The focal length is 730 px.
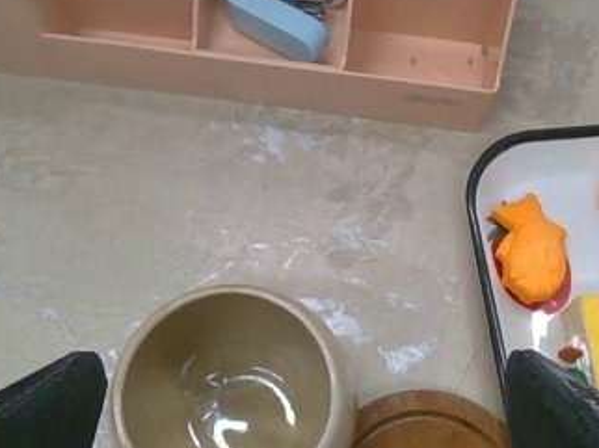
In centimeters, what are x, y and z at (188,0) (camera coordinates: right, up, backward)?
(-5.9, 11.9, -39.4)

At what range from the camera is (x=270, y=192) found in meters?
0.401

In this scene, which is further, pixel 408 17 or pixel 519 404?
pixel 408 17

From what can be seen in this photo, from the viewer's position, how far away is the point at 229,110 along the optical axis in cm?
42.2

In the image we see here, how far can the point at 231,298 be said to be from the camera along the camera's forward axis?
29.0cm

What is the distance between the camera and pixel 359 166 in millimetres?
406

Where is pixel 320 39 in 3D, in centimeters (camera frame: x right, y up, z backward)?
(1.2, 9.6, -38.1)

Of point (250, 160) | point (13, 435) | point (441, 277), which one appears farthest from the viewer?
point (250, 160)

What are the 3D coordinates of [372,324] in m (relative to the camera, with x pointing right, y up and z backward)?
(0.038, -0.052, -0.371)

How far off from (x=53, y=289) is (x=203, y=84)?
13.8 cm

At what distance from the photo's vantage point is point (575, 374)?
1.104 feet

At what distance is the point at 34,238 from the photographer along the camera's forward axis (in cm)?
39.4

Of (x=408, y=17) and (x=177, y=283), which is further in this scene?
(x=408, y=17)

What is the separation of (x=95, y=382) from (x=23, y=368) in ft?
0.806

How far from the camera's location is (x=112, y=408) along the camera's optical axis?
269 millimetres

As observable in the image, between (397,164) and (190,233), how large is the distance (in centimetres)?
12.0

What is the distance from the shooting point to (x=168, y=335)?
29.9 cm

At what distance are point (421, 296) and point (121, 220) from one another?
0.166 metres

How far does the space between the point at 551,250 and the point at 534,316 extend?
35mm

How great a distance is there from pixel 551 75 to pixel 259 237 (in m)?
0.201

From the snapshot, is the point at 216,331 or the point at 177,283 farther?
the point at 177,283

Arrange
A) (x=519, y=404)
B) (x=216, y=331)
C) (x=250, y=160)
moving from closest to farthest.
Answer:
1. (x=519, y=404)
2. (x=216, y=331)
3. (x=250, y=160)

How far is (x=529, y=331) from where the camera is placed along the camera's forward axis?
361 millimetres
